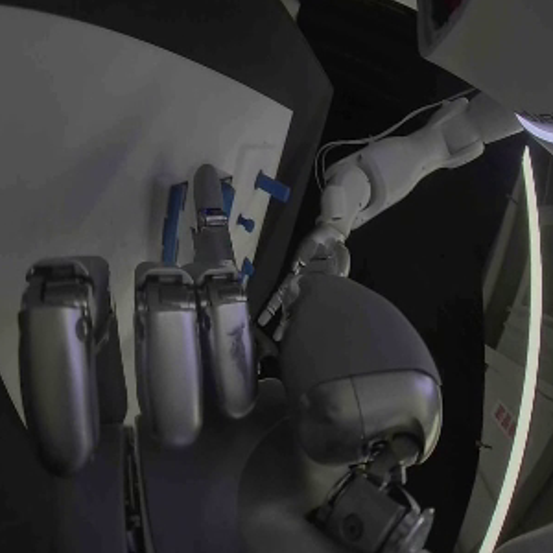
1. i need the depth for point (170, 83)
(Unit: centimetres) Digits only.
11.6
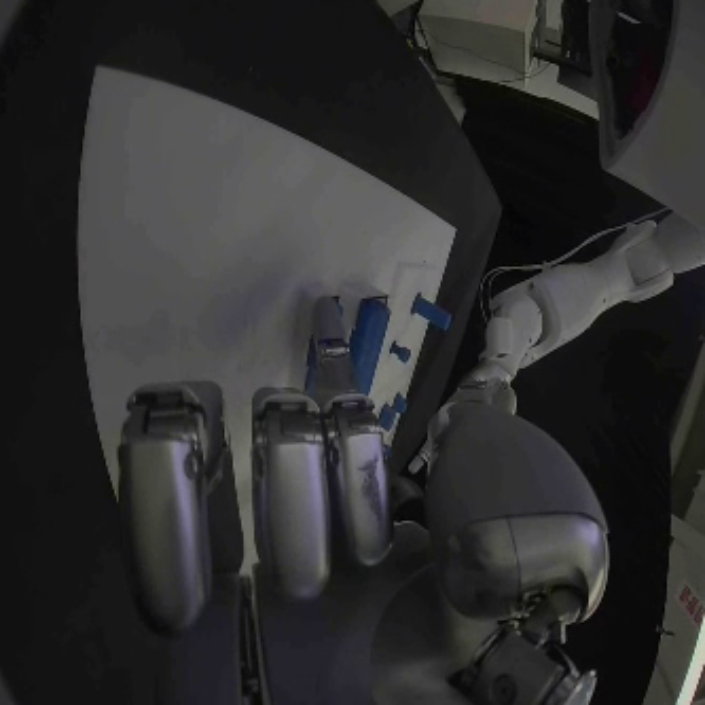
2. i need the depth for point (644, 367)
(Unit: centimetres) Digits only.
76.3
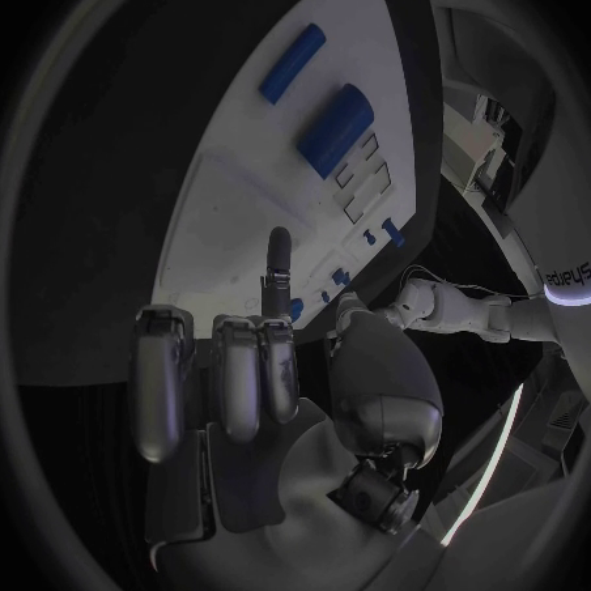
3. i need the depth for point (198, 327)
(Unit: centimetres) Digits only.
23.4
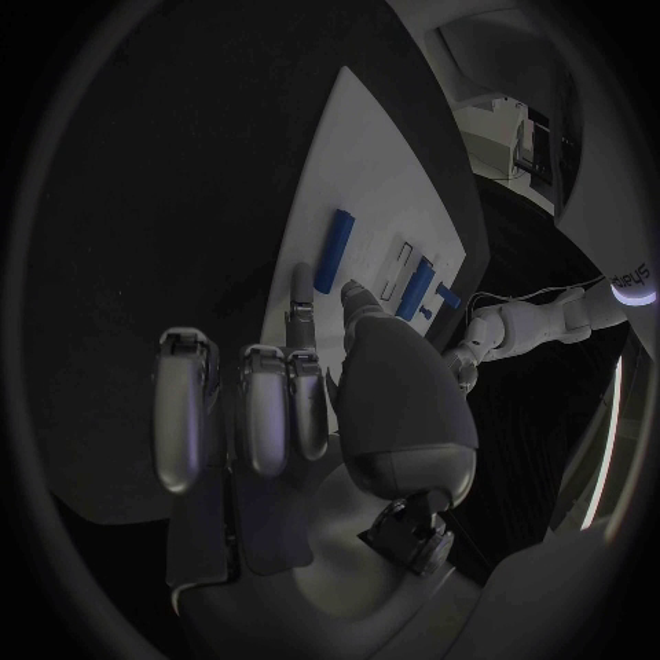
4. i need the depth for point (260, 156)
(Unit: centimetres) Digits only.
8.4
